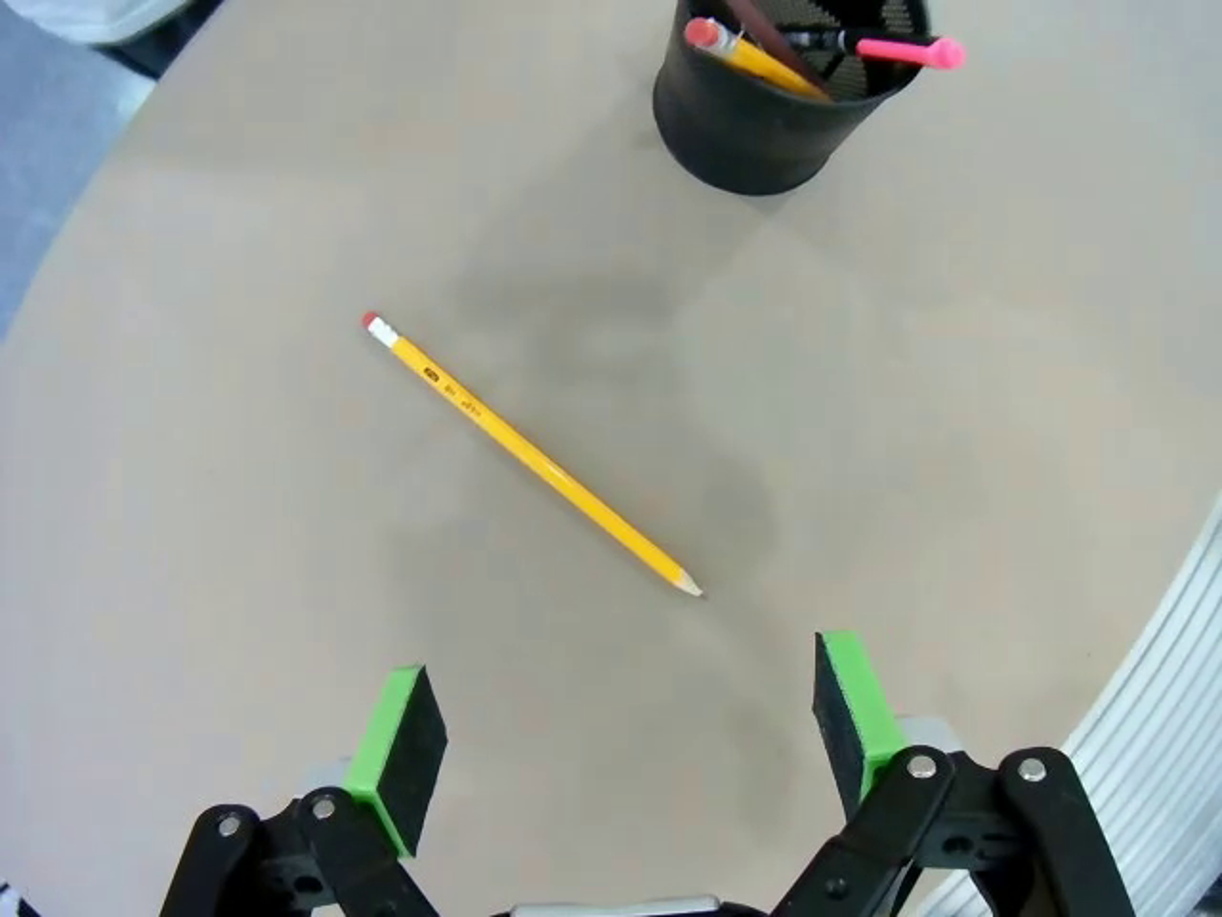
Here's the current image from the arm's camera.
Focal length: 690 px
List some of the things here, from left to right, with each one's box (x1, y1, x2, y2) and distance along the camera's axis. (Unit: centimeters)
1. black mesh pencil cup: [653, 0, 930, 195], 22.4 cm
2. yellow pencil: [684, 17, 832, 103], 14.7 cm
3. pink highlighter pen: [781, 27, 966, 69], 16.4 cm

